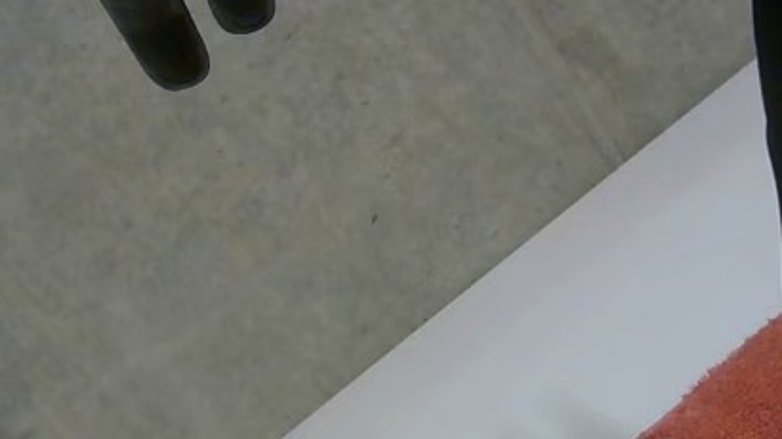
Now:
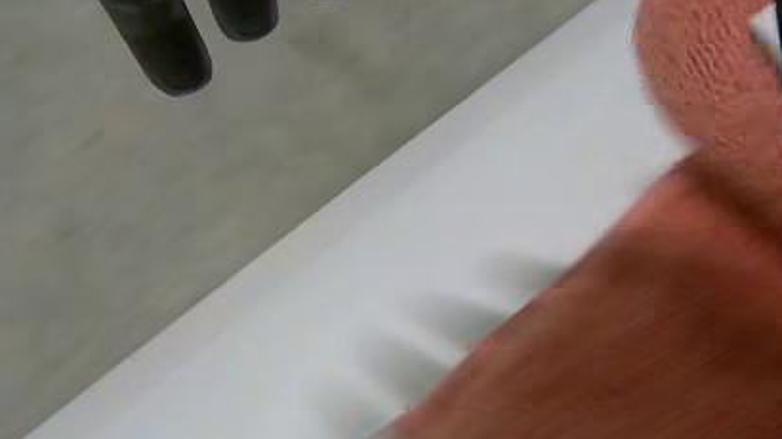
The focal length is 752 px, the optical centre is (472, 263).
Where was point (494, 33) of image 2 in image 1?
[739, 30]
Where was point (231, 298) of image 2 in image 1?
[518, 276]
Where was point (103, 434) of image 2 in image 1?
[439, 386]
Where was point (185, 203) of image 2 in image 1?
[468, 193]
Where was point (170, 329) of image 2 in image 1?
[458, 302]
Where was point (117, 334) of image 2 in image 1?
[412, 306]
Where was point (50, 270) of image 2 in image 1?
[362, 250]
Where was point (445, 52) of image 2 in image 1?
[693, 50]
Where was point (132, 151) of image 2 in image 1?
[427, 149]
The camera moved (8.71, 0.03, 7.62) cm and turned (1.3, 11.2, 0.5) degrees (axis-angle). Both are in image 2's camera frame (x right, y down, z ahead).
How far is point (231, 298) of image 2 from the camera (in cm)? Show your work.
In image 1: (518, 276)
Lens distortion: small
Without the rotation = (518, 276) rotated by (-1.3, -11.2, -0.5) degrees = (370, 294)
Shift in x = 370 − 231 = 139 px
Pixels from centre = 370 − 472 = -102 px
Depth = (focal length × move right − pixels from centre × move ahead) ÷ shift = (752 × 8.71 − (-102) × 7.62) ÷ 139 = (6549.92 − (-777.24)) ÷ 139 = 7327.16 ÷ 139 = 52.7 cm
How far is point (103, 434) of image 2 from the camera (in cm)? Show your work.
In image 1: (439, 386)
Lens distortion: small
Without the rotation = (439, 386) rotated by (-1.3, -11.2, -0.5) degrees = (289, 408)
Shift in x = 289 − 103 = 186 px
Pixels from centre = 289 − 472 = -183 px
Depth = (focal length × move right − pixels from centre × move ahead) ÷ shift = (752 × 8.71 − (-183) × 7.62) ÷ 186 = (6549.92 − (-1394.46)) ÷ 186 = 7944.38 ÷ 186 = 42.7 cm
